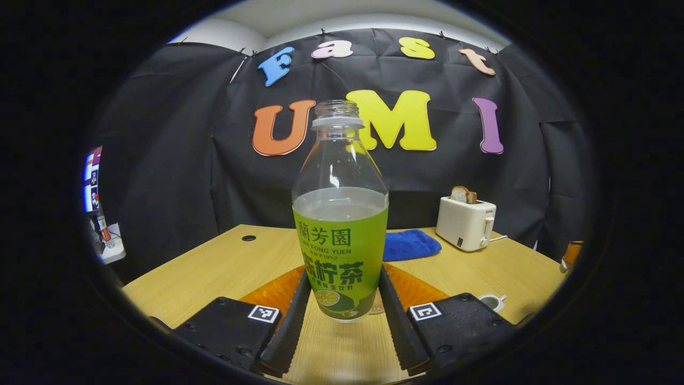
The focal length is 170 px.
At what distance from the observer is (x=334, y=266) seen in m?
0.094

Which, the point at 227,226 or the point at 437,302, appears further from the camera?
the point at 227,226

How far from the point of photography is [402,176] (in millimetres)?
565

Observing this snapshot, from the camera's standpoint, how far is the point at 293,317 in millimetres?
71

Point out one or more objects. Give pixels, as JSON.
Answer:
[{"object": "water bottle", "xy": [341, 235]}]

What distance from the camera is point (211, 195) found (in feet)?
2.074

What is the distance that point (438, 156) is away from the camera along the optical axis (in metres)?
0.547

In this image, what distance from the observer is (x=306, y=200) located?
90mm

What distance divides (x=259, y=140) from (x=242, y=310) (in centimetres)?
71.7

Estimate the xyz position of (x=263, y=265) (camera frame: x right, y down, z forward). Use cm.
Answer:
(-18.7, 18.5, 34.6)

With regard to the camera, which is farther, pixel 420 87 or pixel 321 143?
pixel 420 87

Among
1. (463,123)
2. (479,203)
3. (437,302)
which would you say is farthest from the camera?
(463,123)

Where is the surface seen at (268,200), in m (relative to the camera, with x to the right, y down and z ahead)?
(-0.294, 0.019, 0.642)

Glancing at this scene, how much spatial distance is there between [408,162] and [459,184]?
0.806 feet

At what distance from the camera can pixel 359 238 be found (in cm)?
8.9

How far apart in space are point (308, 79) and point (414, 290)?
0.869 meters

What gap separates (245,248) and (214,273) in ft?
0.498

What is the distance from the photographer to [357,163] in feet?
0.306
